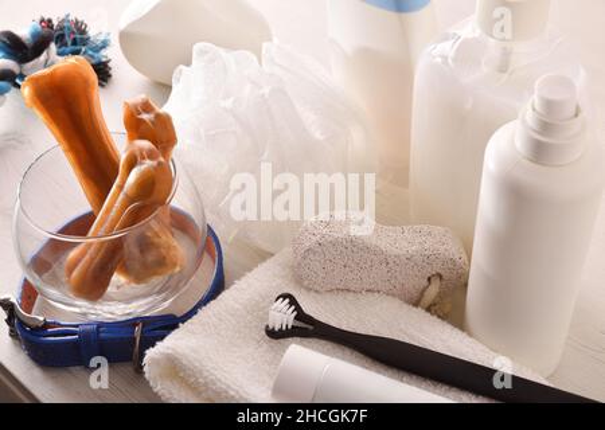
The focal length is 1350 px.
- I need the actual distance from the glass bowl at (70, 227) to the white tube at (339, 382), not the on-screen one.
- Looks like 21.0 centimetres.
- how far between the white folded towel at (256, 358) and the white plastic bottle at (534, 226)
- The distance is about 16.1 centimetres.
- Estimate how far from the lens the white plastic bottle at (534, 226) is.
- Close to 65.4 centimetres.
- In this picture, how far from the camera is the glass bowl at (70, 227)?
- About 78.7 centimetres.
